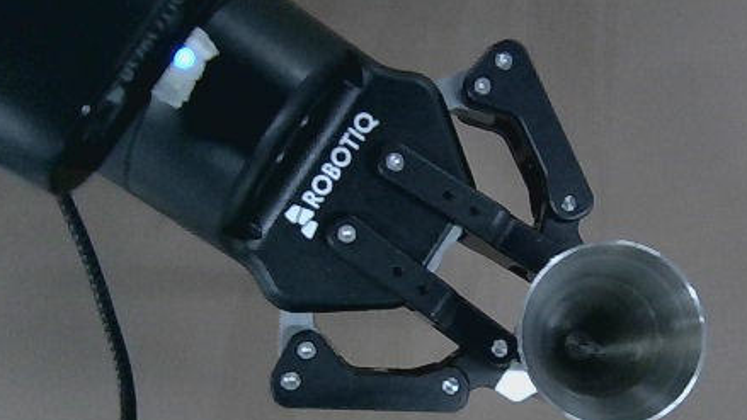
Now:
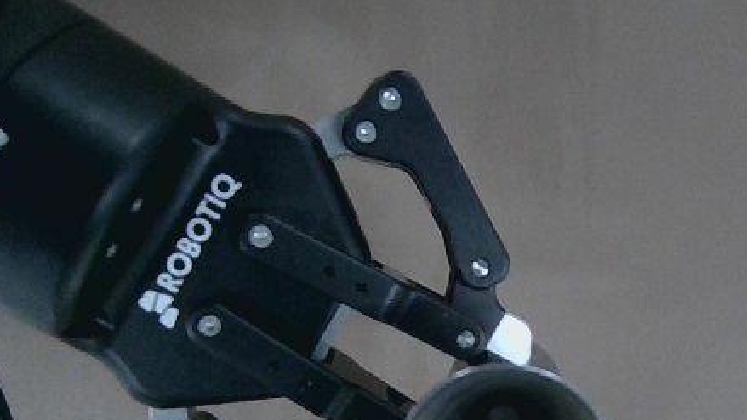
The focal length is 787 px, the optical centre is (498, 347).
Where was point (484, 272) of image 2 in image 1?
[571, 208]
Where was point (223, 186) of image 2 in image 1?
[364, 122]
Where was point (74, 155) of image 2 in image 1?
[254, 80]
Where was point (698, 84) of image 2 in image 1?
[698, 131]
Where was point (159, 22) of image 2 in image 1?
hidden
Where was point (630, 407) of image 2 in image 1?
hidden
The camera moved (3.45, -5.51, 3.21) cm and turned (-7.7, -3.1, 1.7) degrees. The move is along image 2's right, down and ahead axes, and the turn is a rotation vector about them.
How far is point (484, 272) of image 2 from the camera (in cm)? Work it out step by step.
In image 1: (571, 208)
Lens distortion: small
With the camera's turn undone = (571, 208) rotated by (7.7, 3.1, -1.7) degrees = (612, 91)
Parallax in y = 91 − 272 = -181 px
Pixels from centre = 91 − 347 = -256 px
Depth = (focal length × move down − pixels from centre × move ahead) / parallax = (787 × (-5.51) − (-256) × 3.21) / (-181) = (-4336.37 − (-821.76)) / (-181) = -3514.61 / (-181) = 19.4 cm
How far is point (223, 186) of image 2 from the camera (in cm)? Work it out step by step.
In image 1: (364, 122)
Lens distortion: small
With the camera's turn undone = (364, 122) rotated by (7.7, 3.1, -1.7) degrees = (394, 8)
Parallax in y = 8 − 186 = -178 px
Pixels from centre = 8 − 347 = -339 px
Depth = (focal length × move down − pixels from centre × move ahead) / parallax = (787 × (-5.51) − (-339) × 3.21) / (-178) = (-4336.37 − (-1088.19)) / (-178) = -3248.18 / (-178) = 18.2 cm
